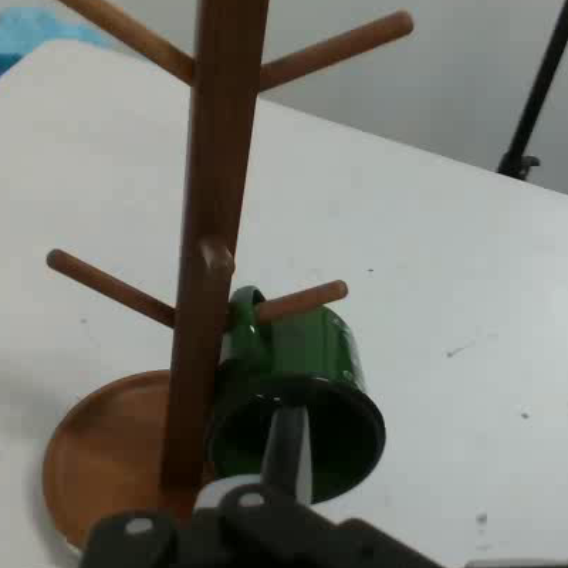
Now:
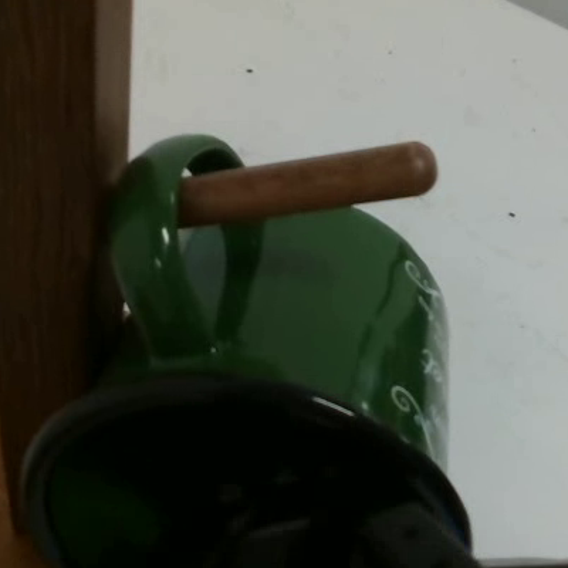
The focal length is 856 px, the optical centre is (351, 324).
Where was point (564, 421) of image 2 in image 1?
[419, 384]
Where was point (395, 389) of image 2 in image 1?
[344, 372]
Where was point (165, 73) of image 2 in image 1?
[136, 215]
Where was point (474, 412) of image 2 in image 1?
[370, 388]
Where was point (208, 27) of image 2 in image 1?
[151, 177]
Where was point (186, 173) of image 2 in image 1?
[246, 303]
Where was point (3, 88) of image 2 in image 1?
[195, 290]
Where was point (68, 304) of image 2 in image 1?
[207, 363]
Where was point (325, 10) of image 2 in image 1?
hidden
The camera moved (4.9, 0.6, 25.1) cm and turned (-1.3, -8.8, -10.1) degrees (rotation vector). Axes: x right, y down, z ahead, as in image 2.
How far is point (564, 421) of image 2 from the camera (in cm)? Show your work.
Same point in image 1: (419, 384)
Lens distortion: small
Without the rotation = (419, 384) rotated by (1.3, 8.8, 10.1) degrees = (543, 389)
Shift in y = 389 - 421 = -32 px
Pixels from centre = 389 - 324 = 65 px
Depth = (focal length * move down - pixels from centre * move ahead) / shift = (856 * 0.6 - 65 * 25.1) / (-32) = (513.6 - 1631.5) / (-32) = -1117.9 / (-32) = 34.9 cm
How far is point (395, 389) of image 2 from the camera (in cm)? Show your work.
Same point in image 1: (344, 372)
Lens distortion: small
Without the rotation = (344, 372) rotated by (1.3, 8.8, 10.1) degrees = (469, 363)
Shift in x = 469 - 395 = 74 px
Pixels from centre = 469 - 351 = 118 px
Depth = (focal length * move right - pixels from centre * move ahead) / shift = (856 * 4.9 - 118 * 25.1) / 74 = (4194.4 - 2961.8) / 74 = 1232.6 / 74 = 16.7 cm
